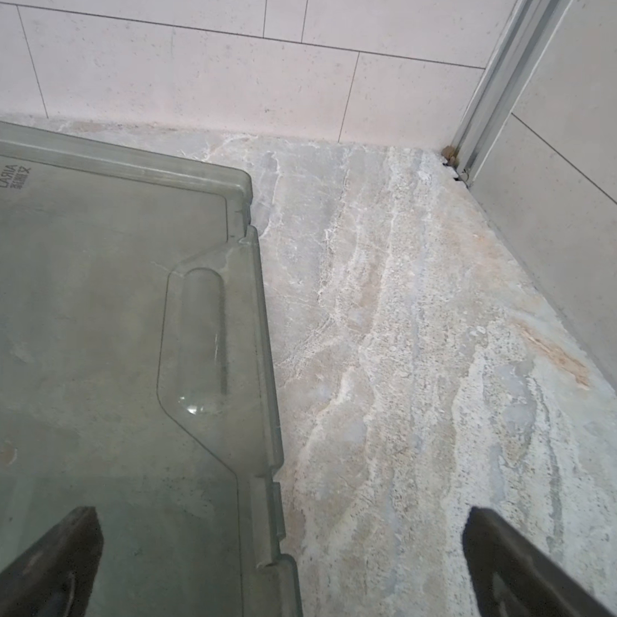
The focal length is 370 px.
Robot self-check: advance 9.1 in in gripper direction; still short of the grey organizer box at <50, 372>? No
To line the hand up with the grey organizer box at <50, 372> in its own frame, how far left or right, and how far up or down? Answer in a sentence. You'd move 4.5 in left and 0.9 in down.
